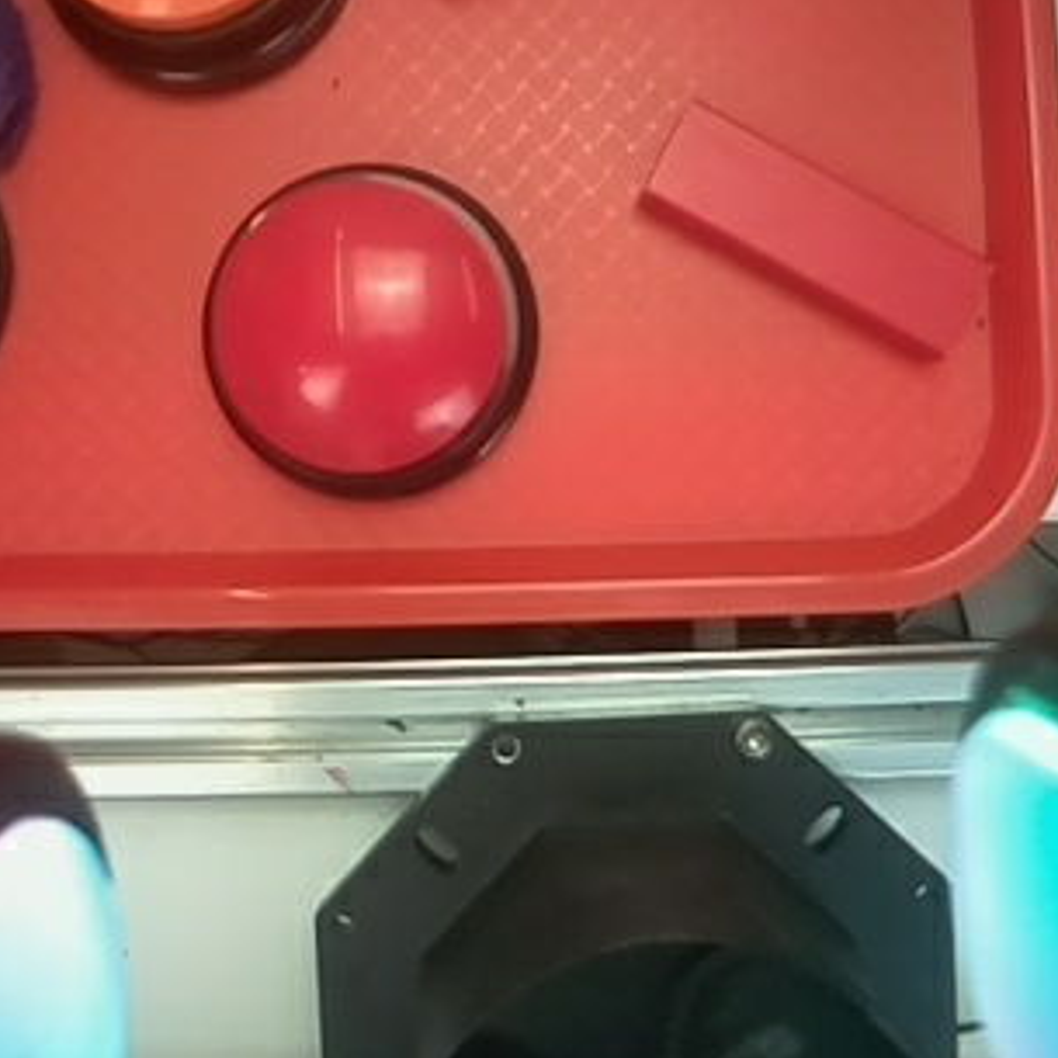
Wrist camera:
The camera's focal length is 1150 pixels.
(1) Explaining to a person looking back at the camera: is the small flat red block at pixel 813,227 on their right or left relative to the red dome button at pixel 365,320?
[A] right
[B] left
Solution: [B] left
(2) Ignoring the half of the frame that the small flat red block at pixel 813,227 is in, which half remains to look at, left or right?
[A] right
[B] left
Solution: [B] left
